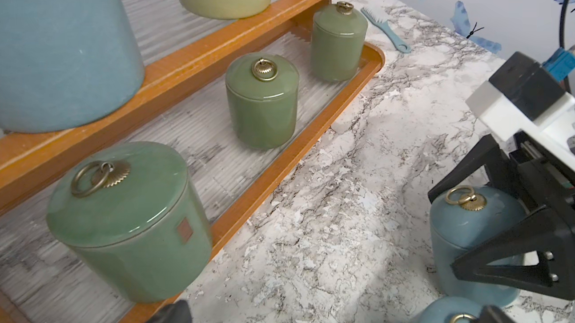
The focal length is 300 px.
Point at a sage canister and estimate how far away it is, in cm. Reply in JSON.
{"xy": [126, 213], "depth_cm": 17.4}
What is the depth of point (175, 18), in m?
0.232
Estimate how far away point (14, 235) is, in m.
0.255
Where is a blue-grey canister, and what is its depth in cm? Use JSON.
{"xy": [10, 11], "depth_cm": 11.0}
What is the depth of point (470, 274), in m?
0.215
